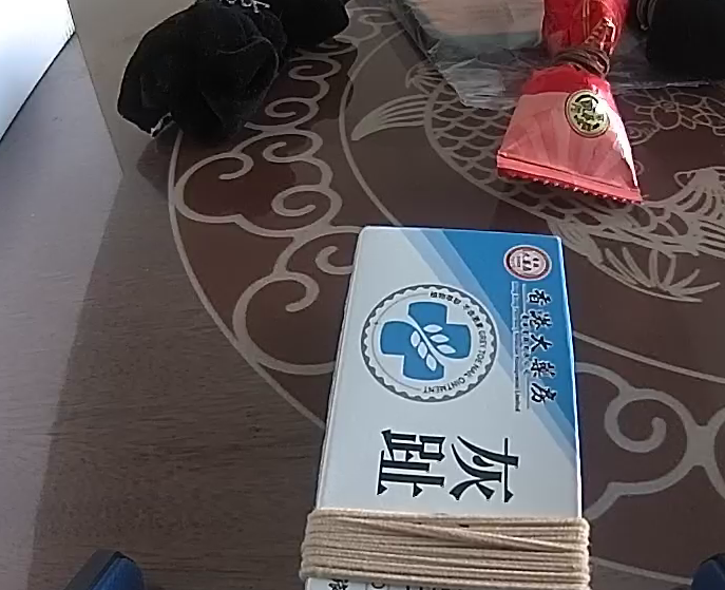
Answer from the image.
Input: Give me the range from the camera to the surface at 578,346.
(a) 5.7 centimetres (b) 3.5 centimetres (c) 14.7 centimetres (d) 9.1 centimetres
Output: (c) 14.7 centimetres
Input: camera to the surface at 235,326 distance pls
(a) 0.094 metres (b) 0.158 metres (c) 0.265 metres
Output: (b) 0.158 metres
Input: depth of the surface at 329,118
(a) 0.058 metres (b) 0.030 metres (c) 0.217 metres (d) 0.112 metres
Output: (c) 0.217 metres
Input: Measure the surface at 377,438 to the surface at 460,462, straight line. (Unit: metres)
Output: 0.014 metres
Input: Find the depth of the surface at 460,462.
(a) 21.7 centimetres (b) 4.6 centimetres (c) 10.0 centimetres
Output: (c) 10.0 centimetres
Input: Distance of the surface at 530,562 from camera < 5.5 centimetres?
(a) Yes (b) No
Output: (b) No
